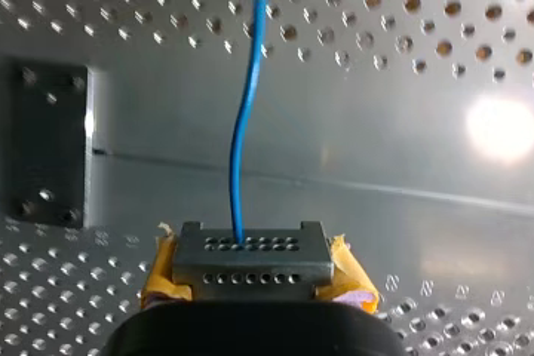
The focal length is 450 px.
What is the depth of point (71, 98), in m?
0.259
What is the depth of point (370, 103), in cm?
24.2
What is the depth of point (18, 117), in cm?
26.7
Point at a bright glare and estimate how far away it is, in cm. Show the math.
Pixel: (502, 123)
Opposite edges: (503, 100), (503, 162)
Apparent size = 162 - 100 = 62 px
True size ~ 3.3 cm
Distance from the camera = focal length * true size / apparent size = 450 * 3.3 / 62 = 24.0 cm
